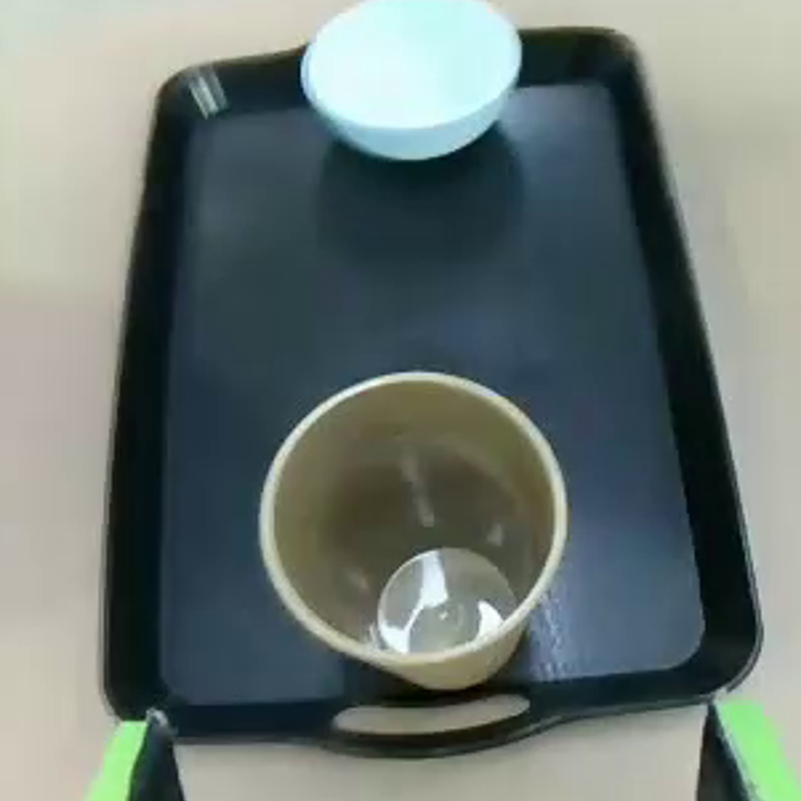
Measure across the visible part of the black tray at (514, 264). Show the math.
Actual span ≈ 28.6 cm
Opposite edges: (116, 425), (710, 373)
Span in the image = √((710 - 116)² + (425 - 373)²) = 596 px
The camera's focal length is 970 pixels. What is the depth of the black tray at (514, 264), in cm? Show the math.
Distance from the camera = focal length × actual span / span in the image = 970 × 28.6 / 596 = 46.5 cm
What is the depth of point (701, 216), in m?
0.519
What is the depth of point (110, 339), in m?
0.487
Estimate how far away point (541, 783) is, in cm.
40.1
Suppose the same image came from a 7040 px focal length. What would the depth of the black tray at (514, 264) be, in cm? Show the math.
Distance from the camera = focal length × actual span / span in the image = 7040 × 28.6 / 596 = 337.8 cm
